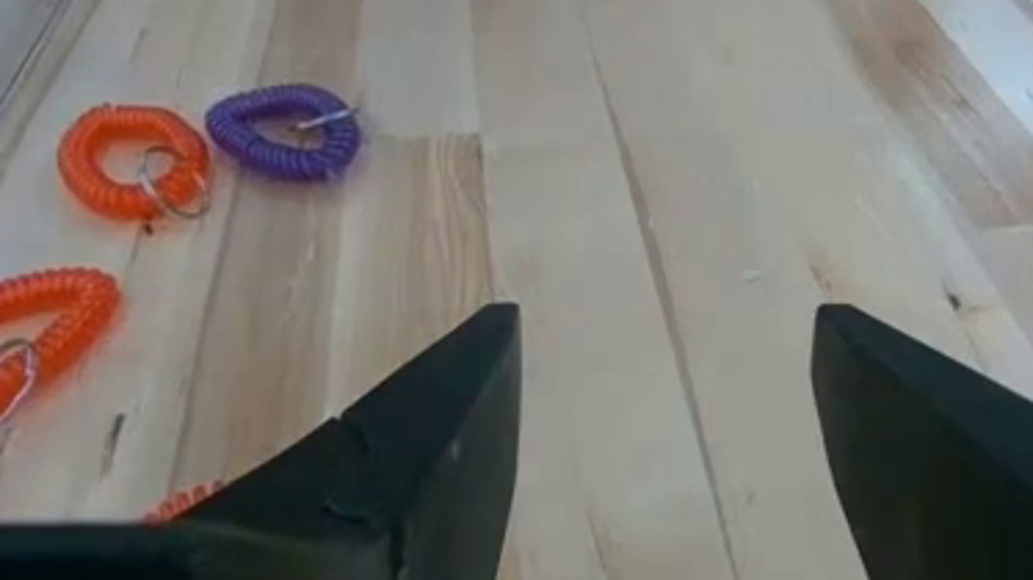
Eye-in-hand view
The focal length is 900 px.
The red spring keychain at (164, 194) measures 5 cm across.
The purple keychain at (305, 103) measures 5 cm across.
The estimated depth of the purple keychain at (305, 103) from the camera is 31 cm.
